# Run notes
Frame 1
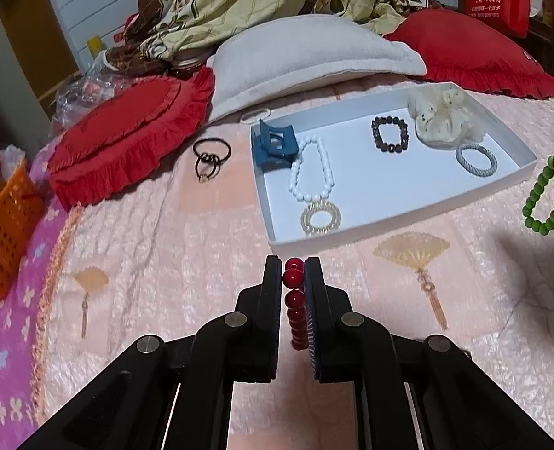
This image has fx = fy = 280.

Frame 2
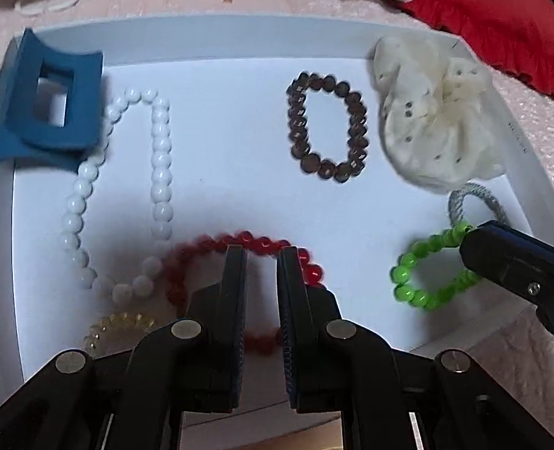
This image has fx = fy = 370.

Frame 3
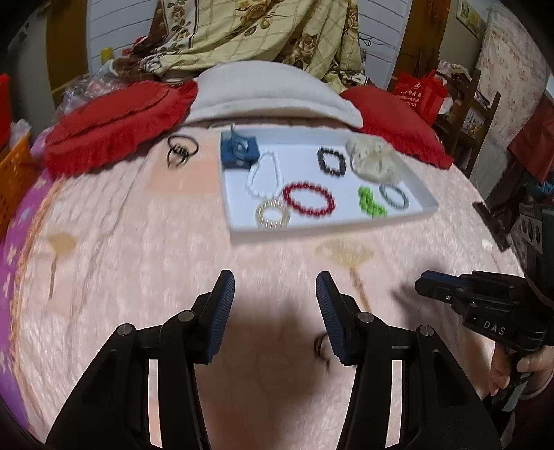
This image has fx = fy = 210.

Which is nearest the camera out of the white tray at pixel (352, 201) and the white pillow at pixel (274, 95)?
white tray
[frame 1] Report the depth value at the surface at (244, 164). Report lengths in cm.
39
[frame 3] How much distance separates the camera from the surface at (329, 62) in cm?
76
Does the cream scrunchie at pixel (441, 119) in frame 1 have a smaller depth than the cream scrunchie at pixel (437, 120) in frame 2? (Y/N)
N
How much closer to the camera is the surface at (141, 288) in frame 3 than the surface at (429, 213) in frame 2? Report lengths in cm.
4
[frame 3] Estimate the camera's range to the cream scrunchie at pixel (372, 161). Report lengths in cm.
33
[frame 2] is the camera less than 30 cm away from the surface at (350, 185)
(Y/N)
Y
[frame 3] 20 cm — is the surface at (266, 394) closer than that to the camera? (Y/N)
Y
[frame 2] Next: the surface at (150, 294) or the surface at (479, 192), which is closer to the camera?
surface at (150, 294)
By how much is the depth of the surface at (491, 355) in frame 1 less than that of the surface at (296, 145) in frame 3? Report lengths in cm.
21
